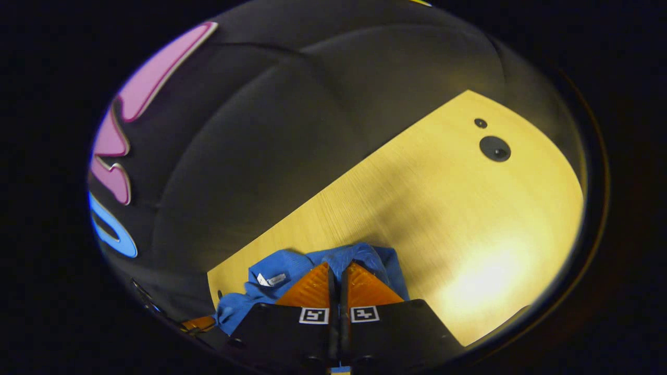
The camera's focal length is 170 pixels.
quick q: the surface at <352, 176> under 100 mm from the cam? No.
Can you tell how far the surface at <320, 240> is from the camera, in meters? 0.251 m.
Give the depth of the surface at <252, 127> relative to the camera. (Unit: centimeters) 16.5 cm.
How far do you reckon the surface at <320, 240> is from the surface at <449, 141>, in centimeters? 27.2 cm.
